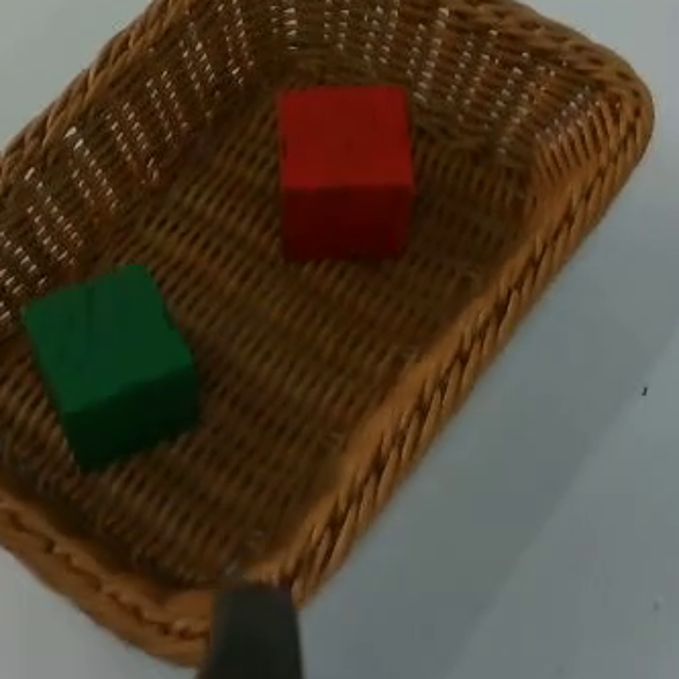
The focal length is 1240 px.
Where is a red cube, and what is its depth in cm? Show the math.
Pixel: (347, 145)
Endpoints: (343, 86), (349, 257)
Size in pixels = √((349 − 343)² + (257 − 86)²) = 171 px
Actual size ≈ 6.7 cm
Distance from the camera = focal length × actual size ÷ size in pixels = 1240 × 6.7 ÷ 171 = 48.6 cm
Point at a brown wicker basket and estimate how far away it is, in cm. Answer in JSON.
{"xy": [337, 368], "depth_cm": 47.8}
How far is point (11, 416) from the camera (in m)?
0.48
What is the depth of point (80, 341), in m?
0.43
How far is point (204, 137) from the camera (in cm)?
53.7
